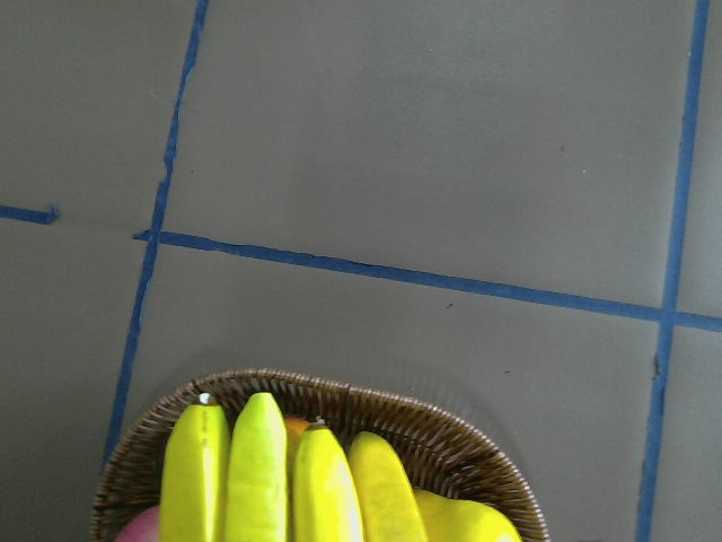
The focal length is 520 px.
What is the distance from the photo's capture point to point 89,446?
16.15 inches

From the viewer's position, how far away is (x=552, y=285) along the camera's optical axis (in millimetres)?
394

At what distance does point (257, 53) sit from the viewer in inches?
16.96

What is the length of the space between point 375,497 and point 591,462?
17.0 cm

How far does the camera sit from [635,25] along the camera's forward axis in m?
0.41

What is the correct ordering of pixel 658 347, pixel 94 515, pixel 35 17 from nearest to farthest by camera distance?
pixel 94 515 → pixel 658 347 → pixel 35 17

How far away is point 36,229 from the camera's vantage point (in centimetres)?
43.1

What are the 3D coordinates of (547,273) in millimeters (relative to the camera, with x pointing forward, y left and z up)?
(395, -140, -3)

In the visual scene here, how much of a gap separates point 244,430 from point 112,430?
0.516 feet

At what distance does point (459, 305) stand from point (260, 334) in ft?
0.51

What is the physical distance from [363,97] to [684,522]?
39.6 cm

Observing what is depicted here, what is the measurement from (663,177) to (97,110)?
0.46 m

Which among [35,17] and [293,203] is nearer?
[293,203]

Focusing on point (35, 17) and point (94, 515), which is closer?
point (94, 515)

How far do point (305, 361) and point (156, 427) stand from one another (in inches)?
4.52

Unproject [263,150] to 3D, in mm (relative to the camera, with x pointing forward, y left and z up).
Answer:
(422, 80, 96)

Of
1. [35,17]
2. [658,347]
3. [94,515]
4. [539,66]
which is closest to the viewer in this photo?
[94,515]

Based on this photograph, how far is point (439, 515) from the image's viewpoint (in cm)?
33.2

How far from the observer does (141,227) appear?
0.42 m

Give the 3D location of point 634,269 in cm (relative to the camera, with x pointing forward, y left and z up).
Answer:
(39.0, -20.4, 0.0)

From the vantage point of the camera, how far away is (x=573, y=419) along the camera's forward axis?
1.259 ft

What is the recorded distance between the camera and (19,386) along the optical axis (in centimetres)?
42.0
